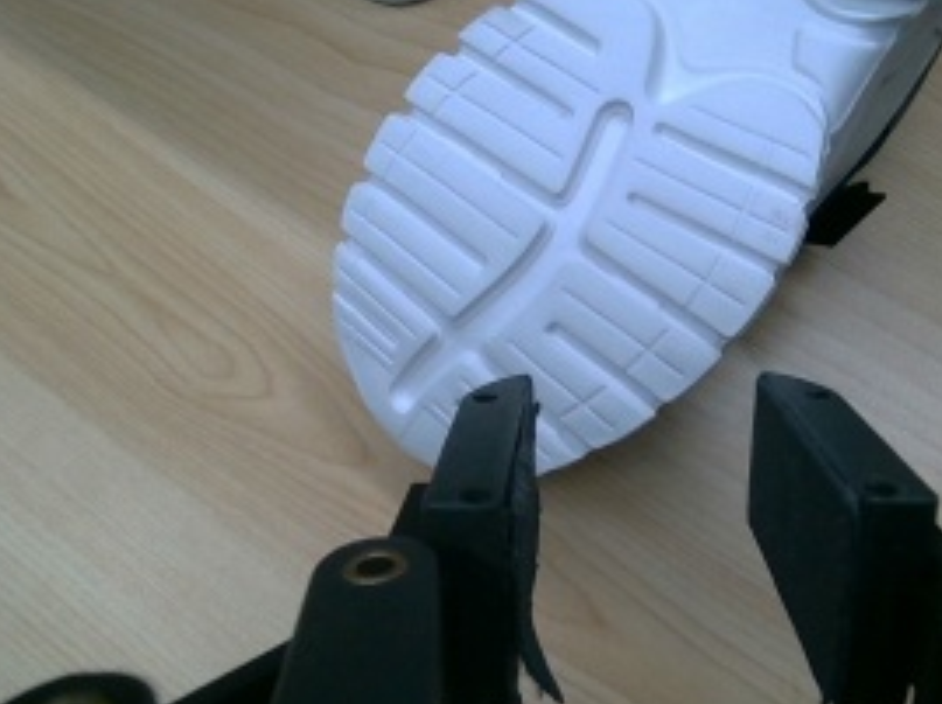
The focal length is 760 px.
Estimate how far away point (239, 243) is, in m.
0.241
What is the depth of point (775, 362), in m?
0.229
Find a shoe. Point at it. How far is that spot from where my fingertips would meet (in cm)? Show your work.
Where the fingertips would meet: at (643, 425), depth ≈ 11.2 cm
Shoe: at (614, 159), depth ≈ 16.9 cm
Forward = object depth − fingertip depth = 16.9 − 11.2 = 5.7 cm
Right of the fingertips ≈ -0.2 cm
Down from the fingertips ≈ -5.6 cm
Straight-line distance = √(forward² + right² + down²) = √(5.7² + (-0.2)² + (-5.6)²) = 8.0 cm
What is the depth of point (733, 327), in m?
0.157
